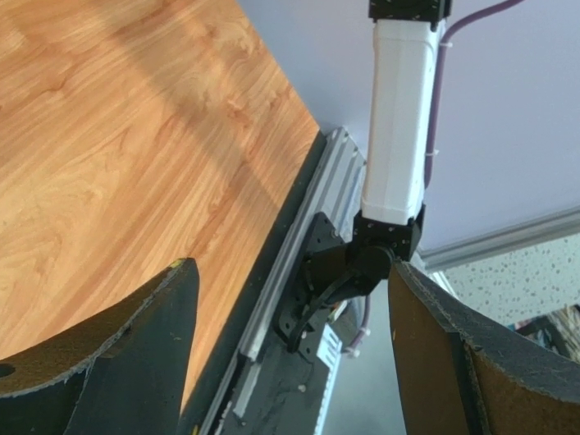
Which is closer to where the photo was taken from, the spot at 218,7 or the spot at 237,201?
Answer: spot at 237,201
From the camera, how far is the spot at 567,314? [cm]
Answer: 391.5
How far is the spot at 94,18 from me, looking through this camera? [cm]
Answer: 48.2
